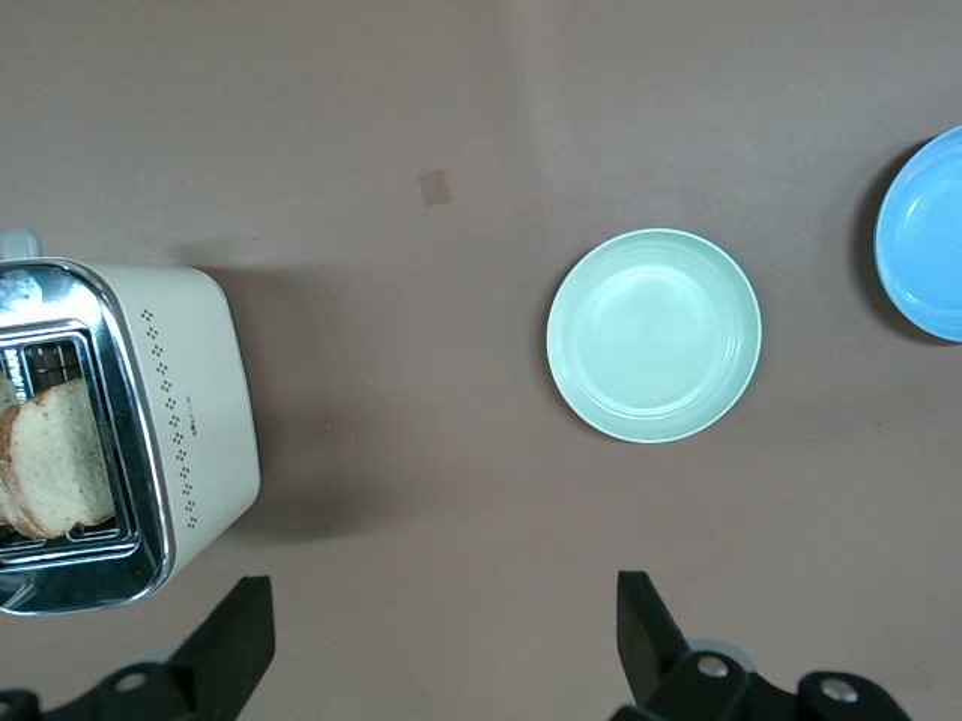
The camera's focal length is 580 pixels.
Operator: Compared to the mint-green plate at [656, 316], does the toaster lie to the left or the right in this wrist-camera image?
Robot: Left.
Operator: Which direction, right or left, gets the slice over to the mint-green plate at [656, 316]?
Robot: Right.
Operator: Camera-relative depth: does the slice move closer or farther to get to the mint-green plate at [656, 316]?
Robot: Farther.
Operator: Judging by the image, which way, down or up, should the mint-green plate at [656, 316] go to reach the slice?
Robot: Down.
Operator: Which way, up or down in the image, would the toaster have to slide to end up at the slice?
Robot: Down.
